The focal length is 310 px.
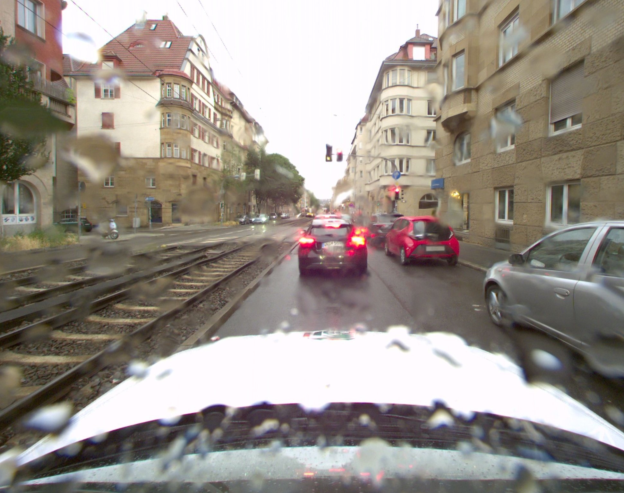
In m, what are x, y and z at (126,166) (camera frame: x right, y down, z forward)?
(-20.53, -8.80, 34.62)

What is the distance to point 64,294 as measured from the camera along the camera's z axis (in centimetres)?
607

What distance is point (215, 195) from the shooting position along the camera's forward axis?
4532 centimetres

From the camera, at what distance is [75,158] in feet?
126

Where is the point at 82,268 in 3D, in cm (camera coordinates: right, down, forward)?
(-645, 57, 919)

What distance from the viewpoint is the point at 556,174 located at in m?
8.72

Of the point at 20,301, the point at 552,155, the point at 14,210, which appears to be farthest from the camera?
the point at 14,210

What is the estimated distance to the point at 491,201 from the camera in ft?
40.5

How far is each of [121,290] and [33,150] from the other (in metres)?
10.6

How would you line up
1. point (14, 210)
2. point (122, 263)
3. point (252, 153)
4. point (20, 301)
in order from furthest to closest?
point (252, 153), point (14, 210), point (122, 263), point (20, 301)

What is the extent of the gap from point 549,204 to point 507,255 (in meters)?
7.73

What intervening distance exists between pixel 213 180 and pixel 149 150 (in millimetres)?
7553

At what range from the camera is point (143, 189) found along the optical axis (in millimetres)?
30289

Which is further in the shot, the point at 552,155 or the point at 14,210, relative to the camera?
the point at 14,210

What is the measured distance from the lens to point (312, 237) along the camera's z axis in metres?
7.76

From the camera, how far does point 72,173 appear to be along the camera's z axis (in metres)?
38.0

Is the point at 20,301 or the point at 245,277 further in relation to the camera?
the point at 245,277

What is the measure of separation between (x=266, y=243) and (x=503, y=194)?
452 inches

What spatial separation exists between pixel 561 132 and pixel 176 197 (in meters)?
34.7

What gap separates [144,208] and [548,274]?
1515 inches

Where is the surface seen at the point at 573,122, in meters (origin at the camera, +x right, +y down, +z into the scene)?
(7.74, -3.63, 8.56)

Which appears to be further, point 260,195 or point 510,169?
point 260,195

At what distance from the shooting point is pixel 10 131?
1210 cm
